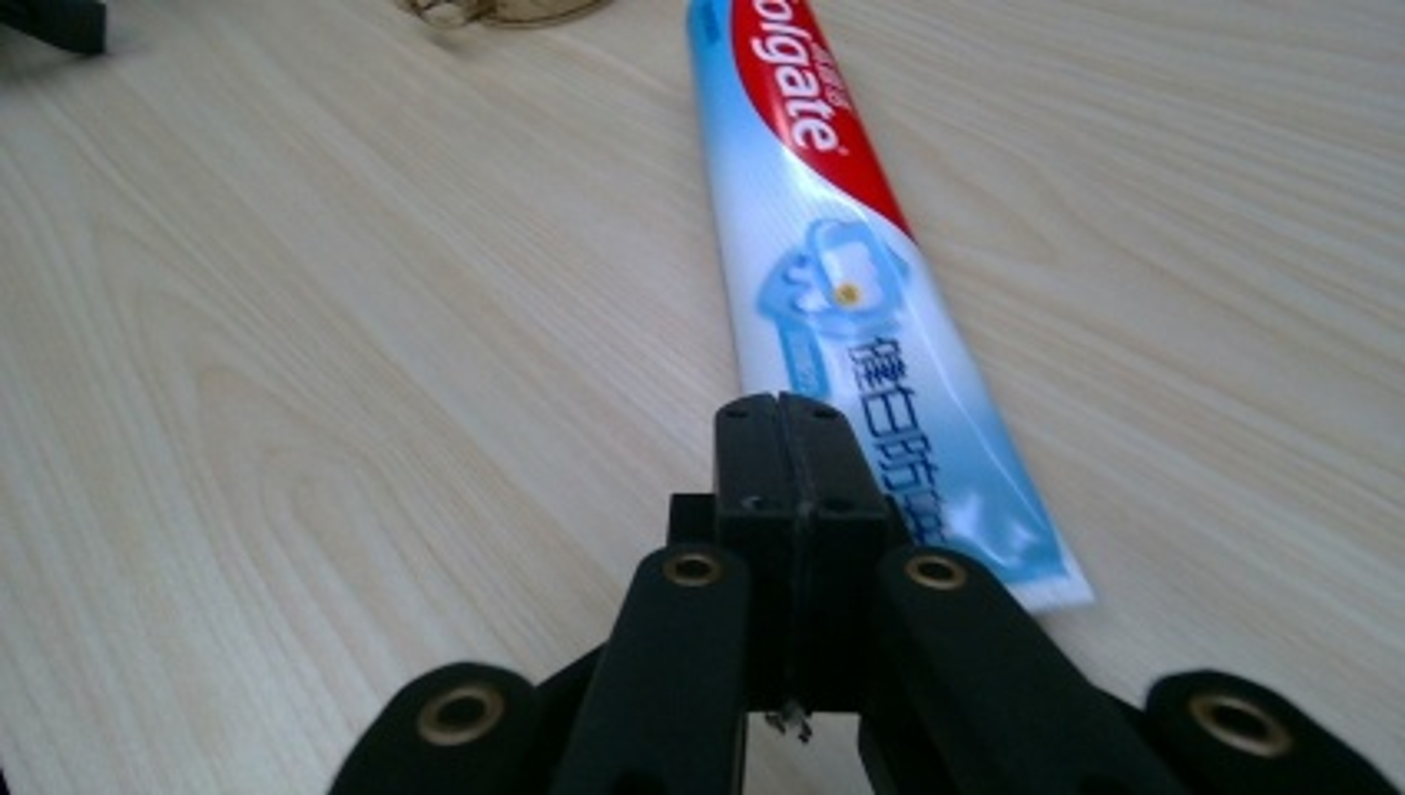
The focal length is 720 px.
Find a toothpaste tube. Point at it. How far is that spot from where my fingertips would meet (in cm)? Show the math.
Where the fingertips would meet: pixel (758, 439), depth ~ 11.2 cm
Toothpaste tube: pixel (840, 322), depth ~ 15.0 cm
Forward = object depth - fingertip depth = 15.0 - 11.2 = 3.8 cm
Right of the fingertips ~ 2.0 cm
Down from the fingertips ~ -2.2 cm
Straight-line distance = sqrt(forward**2 + right**2 + down**2) = sqrt(3.8**2 + 2.0**2 + (-2.2)**2) = 4.8 cm
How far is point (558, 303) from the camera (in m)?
0.190
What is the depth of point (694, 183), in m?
0.209
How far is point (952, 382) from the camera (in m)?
0.142
